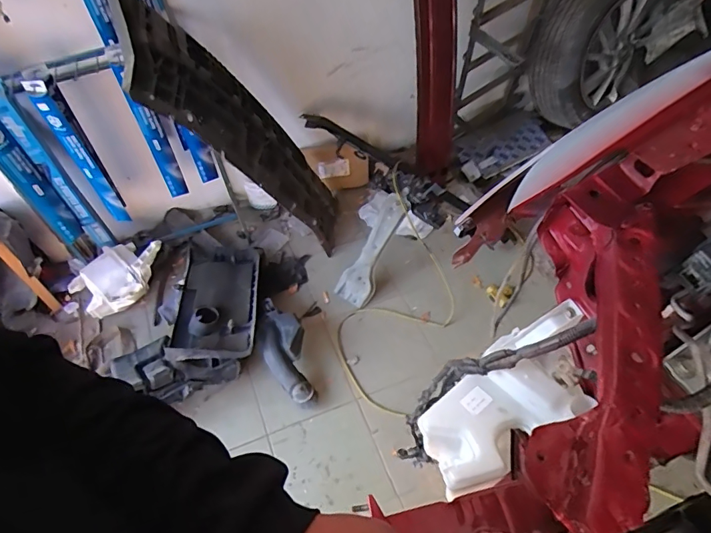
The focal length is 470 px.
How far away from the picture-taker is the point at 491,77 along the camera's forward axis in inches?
74.70

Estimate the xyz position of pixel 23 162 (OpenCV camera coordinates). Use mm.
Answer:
(-914, -286, 1196)

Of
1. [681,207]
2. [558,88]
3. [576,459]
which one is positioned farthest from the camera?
[558,88]

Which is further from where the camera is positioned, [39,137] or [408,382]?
[408,382]

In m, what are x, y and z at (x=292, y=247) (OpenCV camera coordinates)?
(-0.253, -0.076, 1.828)

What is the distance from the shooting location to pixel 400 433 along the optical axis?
1.438 meters

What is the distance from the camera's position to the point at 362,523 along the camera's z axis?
324 mm

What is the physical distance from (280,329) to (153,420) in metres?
1.160

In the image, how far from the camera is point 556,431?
457 millimetres

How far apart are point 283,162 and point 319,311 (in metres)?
0.562

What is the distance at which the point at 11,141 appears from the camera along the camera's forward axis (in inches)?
45.35

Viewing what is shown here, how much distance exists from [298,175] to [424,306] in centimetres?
64.0

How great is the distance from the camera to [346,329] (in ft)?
5.373

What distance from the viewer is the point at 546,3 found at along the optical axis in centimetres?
175.5

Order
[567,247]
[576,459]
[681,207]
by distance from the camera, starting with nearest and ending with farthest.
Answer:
[576,459]
[681,207]
[567,247]

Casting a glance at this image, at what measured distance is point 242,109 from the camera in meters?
1.352

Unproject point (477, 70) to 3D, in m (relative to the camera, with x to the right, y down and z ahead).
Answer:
(0.454, -0.740, 1.803)

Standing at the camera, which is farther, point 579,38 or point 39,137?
point 579,38

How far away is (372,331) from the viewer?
1.631 meters

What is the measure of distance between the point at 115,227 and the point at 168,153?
0.663 metres

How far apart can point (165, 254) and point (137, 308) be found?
227 millimetres

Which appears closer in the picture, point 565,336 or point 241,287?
point 565,336

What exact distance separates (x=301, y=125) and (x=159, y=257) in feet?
2.439
